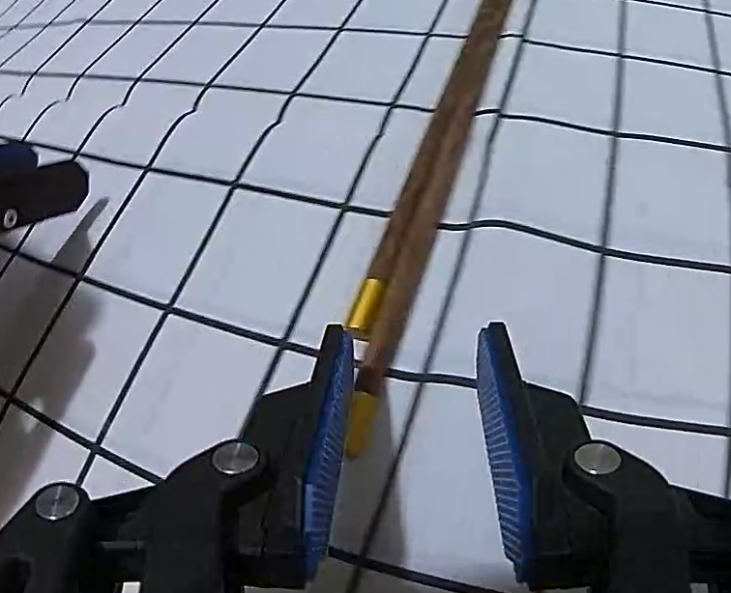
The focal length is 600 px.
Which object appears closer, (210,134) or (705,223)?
(705,223)

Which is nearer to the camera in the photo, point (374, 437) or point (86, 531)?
point (86, 531)

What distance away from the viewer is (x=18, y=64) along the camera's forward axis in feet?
0.90

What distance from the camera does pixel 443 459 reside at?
13.5 cm

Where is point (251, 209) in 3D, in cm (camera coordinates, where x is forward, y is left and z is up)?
(18.7, 3.7, 2.7)

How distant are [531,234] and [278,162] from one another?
8.7 cm

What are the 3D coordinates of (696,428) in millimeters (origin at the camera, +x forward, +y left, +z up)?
(126, -78, -35)

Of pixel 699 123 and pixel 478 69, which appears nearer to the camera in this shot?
pixel 699 123

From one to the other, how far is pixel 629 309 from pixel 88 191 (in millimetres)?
176

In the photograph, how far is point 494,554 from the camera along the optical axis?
0.12 meters

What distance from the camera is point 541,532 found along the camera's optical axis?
0.07 m

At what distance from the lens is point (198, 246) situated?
18.3cm

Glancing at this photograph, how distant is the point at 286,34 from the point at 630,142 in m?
0.15

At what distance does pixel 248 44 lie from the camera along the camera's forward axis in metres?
0.24

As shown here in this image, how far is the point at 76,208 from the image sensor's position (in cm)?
18.8

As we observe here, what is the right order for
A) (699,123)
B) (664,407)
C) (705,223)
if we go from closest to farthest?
1. (664,407)
2. (705,223)
3. (699,123)

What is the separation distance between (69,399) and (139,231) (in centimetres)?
6.2

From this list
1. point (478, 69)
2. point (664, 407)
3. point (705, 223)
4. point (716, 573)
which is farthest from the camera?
point (478, 69)

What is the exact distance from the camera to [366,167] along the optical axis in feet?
0.62

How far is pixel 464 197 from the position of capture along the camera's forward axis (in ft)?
0.57

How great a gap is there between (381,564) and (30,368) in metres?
0.12

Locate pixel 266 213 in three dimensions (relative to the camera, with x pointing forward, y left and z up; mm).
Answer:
(185, 31, 26)

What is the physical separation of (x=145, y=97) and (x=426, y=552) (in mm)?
206
